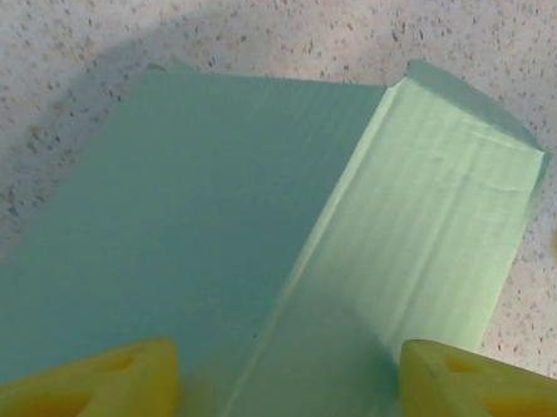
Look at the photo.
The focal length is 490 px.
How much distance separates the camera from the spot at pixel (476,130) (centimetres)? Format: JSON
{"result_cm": 11.0}

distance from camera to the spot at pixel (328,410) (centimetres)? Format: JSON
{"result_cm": 9.3}

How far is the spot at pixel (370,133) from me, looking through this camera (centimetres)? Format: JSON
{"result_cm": 10.7}

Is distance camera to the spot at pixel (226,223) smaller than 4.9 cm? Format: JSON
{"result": false}

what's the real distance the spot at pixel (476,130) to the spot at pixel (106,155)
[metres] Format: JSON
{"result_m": 0.120}

